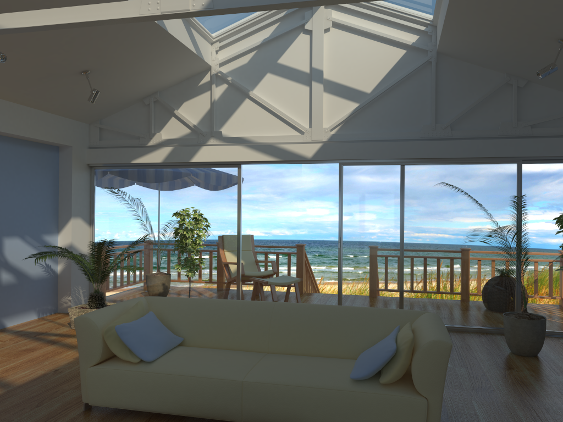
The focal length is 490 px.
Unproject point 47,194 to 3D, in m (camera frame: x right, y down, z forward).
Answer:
(-3.00, -0.22, 6.25)

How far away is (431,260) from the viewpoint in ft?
18.8

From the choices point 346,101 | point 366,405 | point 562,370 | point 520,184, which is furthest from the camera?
point 346,101

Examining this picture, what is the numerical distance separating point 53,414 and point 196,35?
14.3ft

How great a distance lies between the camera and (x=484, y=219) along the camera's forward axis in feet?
18.3

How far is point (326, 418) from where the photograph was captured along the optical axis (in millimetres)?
2835

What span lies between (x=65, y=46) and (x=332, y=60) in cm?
304

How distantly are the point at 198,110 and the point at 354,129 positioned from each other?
207cm

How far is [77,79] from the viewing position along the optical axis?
5.45 meters

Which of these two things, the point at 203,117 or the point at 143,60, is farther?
the point at 203,117

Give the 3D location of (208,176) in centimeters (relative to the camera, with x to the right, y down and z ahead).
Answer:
(-96, -45, 642)

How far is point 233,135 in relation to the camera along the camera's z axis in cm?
633

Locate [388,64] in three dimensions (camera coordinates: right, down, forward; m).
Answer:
(1.29, -1.77, 5.87)

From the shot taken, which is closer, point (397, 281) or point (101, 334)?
point (101, 334)

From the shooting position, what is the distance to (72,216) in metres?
6.44

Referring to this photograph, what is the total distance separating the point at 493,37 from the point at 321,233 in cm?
829

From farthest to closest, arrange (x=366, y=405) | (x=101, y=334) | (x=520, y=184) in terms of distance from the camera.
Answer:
1. (x=520, y=184)
2. (x=101, y=334)
3. (x=366, y=405)

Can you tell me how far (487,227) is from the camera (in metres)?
5.58

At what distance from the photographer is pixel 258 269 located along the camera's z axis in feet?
25.8

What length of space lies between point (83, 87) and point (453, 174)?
14.5 ft

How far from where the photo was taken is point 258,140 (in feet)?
20.3

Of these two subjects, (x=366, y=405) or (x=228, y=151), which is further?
(x=228, y=151)

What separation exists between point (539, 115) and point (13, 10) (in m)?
5.34
